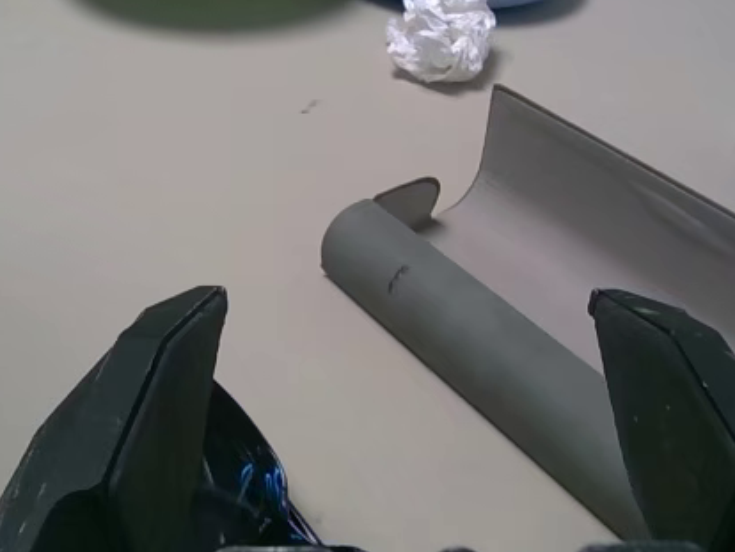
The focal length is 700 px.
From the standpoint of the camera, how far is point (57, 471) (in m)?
0.078

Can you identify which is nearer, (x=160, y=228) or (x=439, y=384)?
(x=439, y=384)

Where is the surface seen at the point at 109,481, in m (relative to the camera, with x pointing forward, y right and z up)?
(0.078, -0.029, -0.023)

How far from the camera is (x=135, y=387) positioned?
9.2cm

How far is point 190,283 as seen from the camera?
0.793ft

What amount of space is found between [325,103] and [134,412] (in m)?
0.274

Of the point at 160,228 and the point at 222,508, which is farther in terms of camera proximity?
the point at 160,228

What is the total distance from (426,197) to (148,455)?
19.5cm

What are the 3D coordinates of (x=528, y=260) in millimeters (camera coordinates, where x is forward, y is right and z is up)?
(270, 61, 6)

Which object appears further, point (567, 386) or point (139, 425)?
point (567, 386)

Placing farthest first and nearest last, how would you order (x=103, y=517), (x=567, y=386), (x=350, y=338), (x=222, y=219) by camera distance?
(x=222, y=219), (x=350, y=338), (x=567, y=386), (x=103, y=517)

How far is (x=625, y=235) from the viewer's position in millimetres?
255

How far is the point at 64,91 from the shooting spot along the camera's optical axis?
32.3cm

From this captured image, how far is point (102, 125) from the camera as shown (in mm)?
306

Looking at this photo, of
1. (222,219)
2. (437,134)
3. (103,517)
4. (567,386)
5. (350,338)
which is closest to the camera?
(103,517)

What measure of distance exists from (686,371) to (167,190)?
0.736 ft

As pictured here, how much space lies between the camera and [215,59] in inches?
14.25

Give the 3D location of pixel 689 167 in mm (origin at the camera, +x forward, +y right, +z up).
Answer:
(337, 153, 52)

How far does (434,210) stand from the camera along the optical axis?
11.44 inches

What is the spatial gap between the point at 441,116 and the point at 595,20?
7.13 inches

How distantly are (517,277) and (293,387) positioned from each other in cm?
9.7

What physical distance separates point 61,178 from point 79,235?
3.7 cm

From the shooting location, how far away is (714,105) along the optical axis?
1.274 ft
